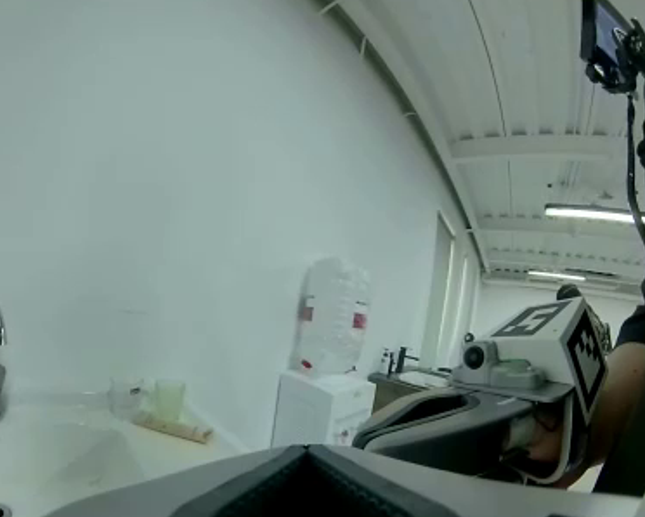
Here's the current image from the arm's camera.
**I want to know how far the spot at pixel (366,373) is from the camera. Reply in plain English.**
Its depth is about 147.6 centimeters.

**Taking 200 centimeters as the threshold, is the spot at pixel (281,170) beyond it from the camera? Yes or no?**
No

**Judging by depth only, is the spot at pixel (443,118) nearer to the viewer than the spot at pixel (123,183)? Yes or no?**
No

**Could you tell me how far apart the spot at pixel (347,375) and the spot at pixel (443,118) really are? Reply in plain English.**
About 256.9 centimeters, straight-line.

**Along the viewing direction, how far away is the spot at pixel (155,292)? Reply in plain English.**
Estimated at 63.9 centimeters.

